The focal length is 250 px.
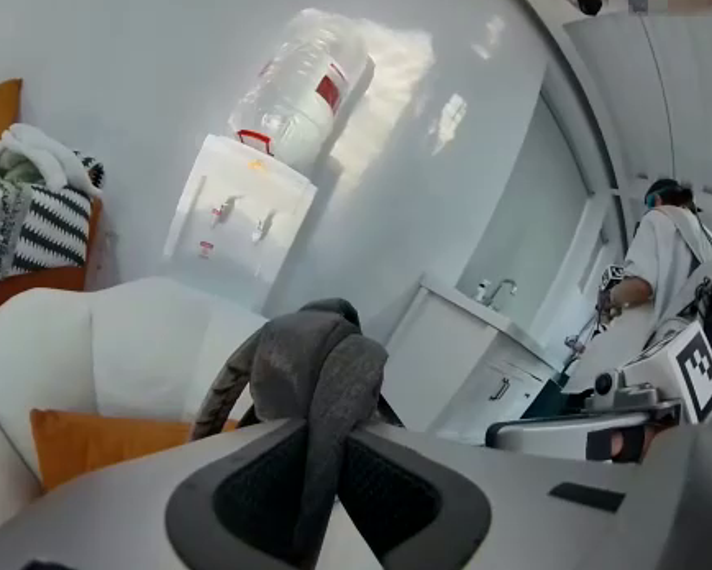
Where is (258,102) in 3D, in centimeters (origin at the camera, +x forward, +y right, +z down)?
(52.3, -23.0, -46.9)

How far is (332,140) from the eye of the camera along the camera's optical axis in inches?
33.96

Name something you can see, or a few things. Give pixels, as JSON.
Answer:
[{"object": "water dispenser", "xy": [245, 207]}]

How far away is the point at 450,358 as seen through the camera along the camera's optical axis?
3.179ft

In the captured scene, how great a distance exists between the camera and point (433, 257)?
4.038 ft

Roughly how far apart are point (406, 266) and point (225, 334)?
2.967 ft

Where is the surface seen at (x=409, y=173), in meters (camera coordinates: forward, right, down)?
(1.034, 0.236, -0.479)

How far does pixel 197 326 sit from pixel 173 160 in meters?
0.64

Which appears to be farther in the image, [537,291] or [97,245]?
[537,291]

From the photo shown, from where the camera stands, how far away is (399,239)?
111.4cm

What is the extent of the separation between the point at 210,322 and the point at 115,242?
630 millimetres

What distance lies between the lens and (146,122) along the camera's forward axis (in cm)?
57.0

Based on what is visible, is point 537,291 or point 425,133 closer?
point 425,133

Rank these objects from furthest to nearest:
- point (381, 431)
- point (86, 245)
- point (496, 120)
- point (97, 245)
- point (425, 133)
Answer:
1. point (496, 120)
2. point (425, 133)
3. point (97, 245)
4. point (86, 245)
5. point (381, 431)

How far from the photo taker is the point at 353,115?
0.86 m

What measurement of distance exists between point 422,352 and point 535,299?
1.39 metres

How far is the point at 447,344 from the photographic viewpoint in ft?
3.31

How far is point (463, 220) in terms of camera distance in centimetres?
124.0
